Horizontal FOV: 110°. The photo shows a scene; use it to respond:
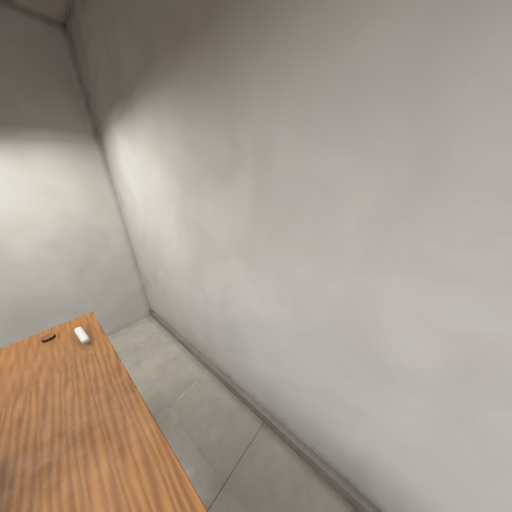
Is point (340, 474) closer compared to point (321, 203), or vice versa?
point (321, 203)

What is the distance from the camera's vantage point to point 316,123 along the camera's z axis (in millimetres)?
471

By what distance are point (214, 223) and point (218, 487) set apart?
4.212ft

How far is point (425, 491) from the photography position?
0.588 meters

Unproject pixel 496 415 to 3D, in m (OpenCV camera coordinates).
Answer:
(0.559, 0.371, 0.417)

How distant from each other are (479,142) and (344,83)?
29.0cm

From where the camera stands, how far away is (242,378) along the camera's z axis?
1.177m

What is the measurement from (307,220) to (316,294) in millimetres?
259

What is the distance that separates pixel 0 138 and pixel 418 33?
2.170 meters

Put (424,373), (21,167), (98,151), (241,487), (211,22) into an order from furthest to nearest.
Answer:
1. (98,151)
2. (21,167)
3. (241,487)
4. (211,22)
5. (424,373)

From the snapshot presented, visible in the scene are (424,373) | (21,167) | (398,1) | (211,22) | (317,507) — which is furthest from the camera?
(21,167)

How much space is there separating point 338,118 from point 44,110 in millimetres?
2040

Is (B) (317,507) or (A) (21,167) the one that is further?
(A) (21,167)

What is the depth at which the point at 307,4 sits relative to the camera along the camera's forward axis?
411mm

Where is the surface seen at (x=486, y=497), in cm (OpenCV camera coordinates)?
(61.7, 64.7, 48.1)

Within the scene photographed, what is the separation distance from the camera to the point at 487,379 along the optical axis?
408mm

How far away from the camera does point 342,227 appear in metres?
0.507

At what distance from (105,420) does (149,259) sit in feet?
4.389

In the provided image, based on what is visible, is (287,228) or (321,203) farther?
(287,228)

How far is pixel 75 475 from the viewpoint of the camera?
1.337 feet

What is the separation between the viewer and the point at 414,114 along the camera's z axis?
14.10 inches

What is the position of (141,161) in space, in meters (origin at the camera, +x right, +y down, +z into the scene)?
(-0.744, -0.614, 1.165)

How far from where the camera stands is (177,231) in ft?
3.736
